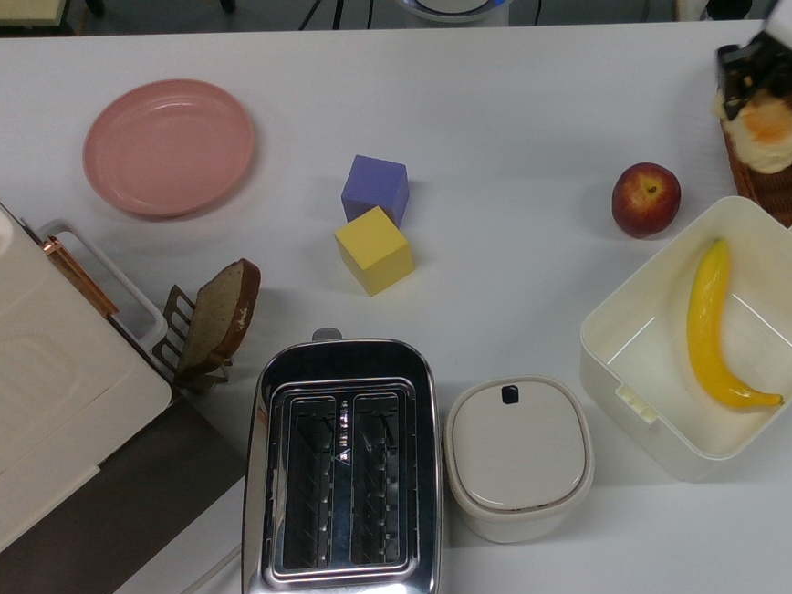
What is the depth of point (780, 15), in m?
0.634
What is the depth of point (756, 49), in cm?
74.2
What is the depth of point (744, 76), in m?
0.800
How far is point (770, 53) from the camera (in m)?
0.740
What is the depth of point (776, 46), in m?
0.721
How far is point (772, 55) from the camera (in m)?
0.743
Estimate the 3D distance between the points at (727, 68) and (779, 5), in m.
0.113
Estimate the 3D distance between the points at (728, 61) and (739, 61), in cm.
1.7
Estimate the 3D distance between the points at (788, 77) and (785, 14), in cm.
16.6
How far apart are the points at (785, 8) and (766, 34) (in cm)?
9.4
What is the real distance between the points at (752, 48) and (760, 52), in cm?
1.0
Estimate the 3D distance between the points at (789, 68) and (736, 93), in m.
0.053
